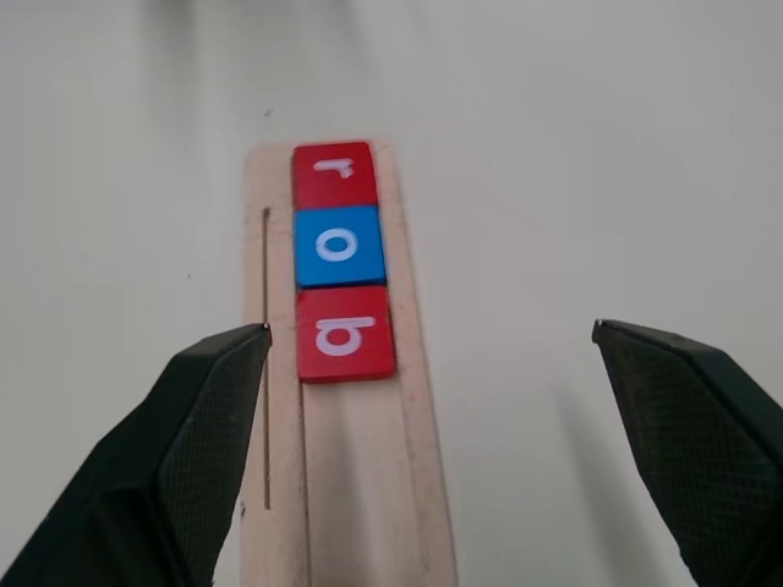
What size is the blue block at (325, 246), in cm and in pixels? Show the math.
Physical span ≈ 3.1 cm
Edges: (294, 248), (381, 243)
Span in pixels = √((381 - 294)² + (248 - 243)²) = 87 px
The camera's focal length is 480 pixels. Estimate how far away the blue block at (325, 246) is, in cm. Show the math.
Depth = focal length × physical span / span in pixels = 480 × 3.1 / 87 = 17.1 cm
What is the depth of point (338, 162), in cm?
18.7
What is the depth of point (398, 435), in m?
0.153
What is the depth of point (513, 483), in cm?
15.1
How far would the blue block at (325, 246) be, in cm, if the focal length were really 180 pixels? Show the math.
Depth = focal length × physical span / span in pixels = 180 × 3.1 / 87 = 6.4 cm
